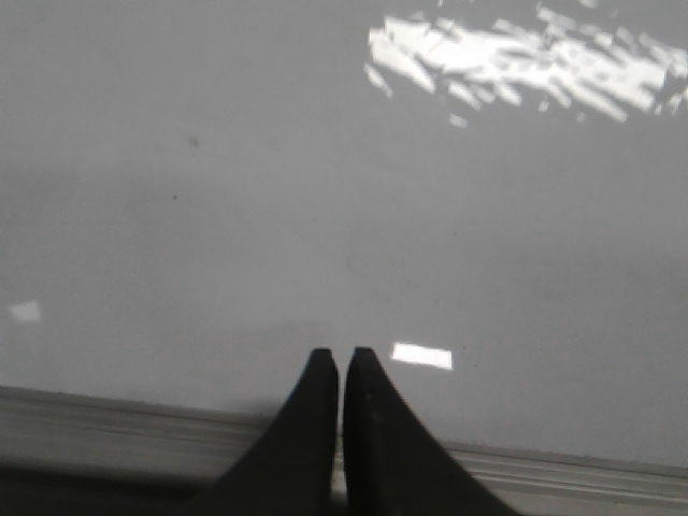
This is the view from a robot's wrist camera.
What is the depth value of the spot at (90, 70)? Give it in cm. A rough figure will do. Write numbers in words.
Sixteen centimetres.

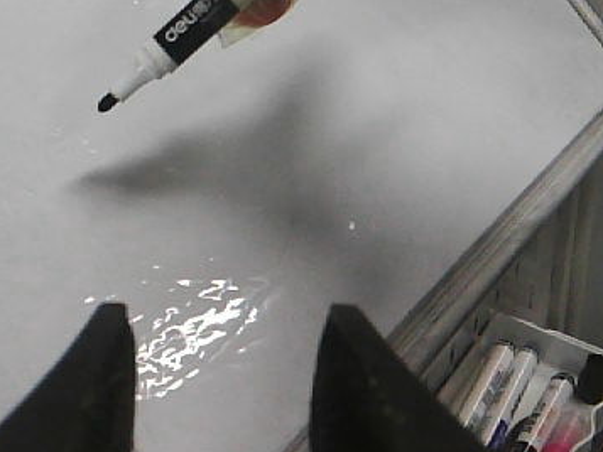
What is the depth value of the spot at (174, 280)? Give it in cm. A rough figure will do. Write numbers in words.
Thirty centimetres.

